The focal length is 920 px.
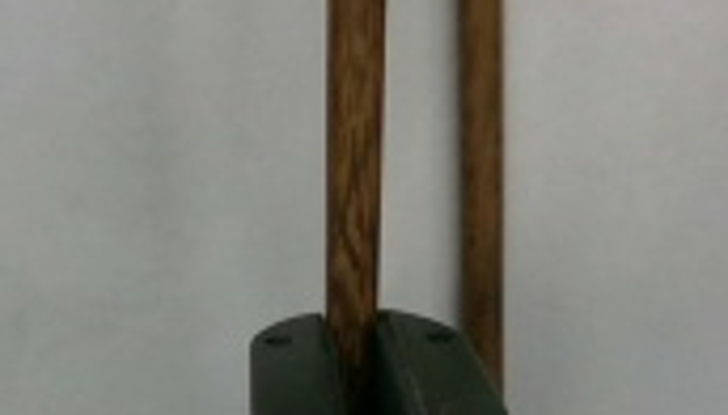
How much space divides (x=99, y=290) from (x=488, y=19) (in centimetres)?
6.8

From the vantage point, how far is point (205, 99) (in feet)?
0.434

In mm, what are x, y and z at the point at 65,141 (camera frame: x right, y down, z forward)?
(-42, -9, 129)

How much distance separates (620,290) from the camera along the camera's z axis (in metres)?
0.141

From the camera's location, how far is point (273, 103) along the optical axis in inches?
5.26

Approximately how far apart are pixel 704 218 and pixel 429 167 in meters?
0.042

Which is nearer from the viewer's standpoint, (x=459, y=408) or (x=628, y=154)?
(x=459, y=408)

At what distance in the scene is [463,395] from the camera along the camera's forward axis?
0.274 ft

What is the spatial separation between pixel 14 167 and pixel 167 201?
0.072 ft

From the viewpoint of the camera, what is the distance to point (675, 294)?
0.142 m

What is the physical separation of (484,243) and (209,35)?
49 millimetres

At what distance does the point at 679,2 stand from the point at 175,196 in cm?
7.9

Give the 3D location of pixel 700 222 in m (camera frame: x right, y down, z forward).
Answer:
(0.050, 0.003, 0.143)

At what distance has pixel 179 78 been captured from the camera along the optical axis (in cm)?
13.2

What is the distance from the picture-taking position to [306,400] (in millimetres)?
84

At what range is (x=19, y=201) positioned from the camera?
12.7 cm

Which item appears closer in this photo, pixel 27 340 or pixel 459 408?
pixel 459 408

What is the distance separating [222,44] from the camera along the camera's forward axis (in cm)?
13.3

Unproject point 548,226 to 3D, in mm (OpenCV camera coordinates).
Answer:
(27, 3, 139)
